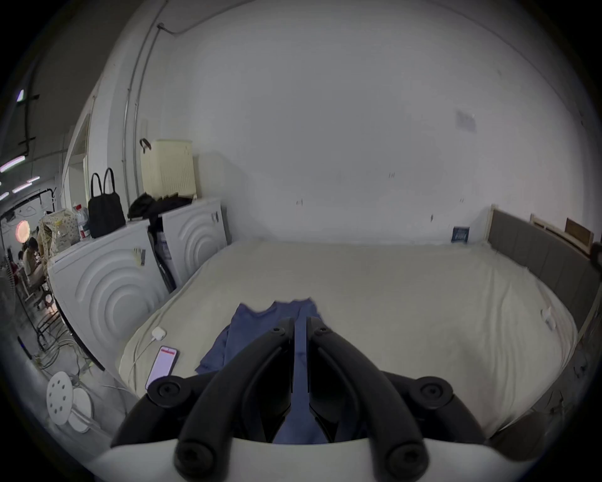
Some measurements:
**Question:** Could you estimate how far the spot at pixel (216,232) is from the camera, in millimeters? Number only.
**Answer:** 1212

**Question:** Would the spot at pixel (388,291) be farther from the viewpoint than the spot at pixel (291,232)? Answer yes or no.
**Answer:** No.

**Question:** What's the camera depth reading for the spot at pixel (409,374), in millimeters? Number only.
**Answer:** 304

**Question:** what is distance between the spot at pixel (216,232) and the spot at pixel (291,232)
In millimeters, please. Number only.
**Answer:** 562

